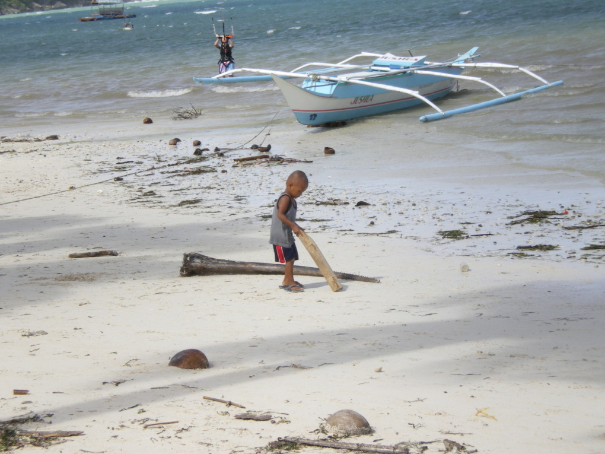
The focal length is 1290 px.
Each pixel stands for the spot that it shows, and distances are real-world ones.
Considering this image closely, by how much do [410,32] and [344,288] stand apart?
58825 millimetres

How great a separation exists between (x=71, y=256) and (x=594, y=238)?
500cm

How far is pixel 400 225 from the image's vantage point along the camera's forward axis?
14031 millimetres

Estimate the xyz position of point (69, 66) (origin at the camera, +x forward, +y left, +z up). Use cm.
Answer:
(7069, 1278, 877)

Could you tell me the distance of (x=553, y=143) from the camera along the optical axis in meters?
22.1

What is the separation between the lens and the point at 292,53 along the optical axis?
6050 cm

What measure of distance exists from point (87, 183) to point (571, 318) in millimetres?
12087

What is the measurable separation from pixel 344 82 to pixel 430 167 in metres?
8.67

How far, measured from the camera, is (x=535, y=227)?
529 inches

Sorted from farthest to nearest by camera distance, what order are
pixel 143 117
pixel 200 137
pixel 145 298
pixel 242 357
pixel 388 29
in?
pixel 388 29 > pixel 143 117 > pixel 200 137 > pixel 145 298 > pixel 242 357

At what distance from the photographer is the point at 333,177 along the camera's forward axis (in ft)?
63.4

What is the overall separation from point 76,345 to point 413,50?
4798 centimetres

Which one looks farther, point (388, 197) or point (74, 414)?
point (388, 197)

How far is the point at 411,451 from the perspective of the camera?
204 inches

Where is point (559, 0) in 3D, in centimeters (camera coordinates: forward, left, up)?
(7900, -1574, 1383)

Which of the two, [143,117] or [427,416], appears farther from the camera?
[143,117]

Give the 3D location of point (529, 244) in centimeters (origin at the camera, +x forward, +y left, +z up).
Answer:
(1242, -219, -17)

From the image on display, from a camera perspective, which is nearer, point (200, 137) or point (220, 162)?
point (220, 162)

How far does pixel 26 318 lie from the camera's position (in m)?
8.60

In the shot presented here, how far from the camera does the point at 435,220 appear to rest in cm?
1425

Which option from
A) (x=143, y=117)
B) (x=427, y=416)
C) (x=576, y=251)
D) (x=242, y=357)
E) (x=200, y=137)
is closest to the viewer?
(x=427, y=416)

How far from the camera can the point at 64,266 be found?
37.4ft

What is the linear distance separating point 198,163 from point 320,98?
616 cm
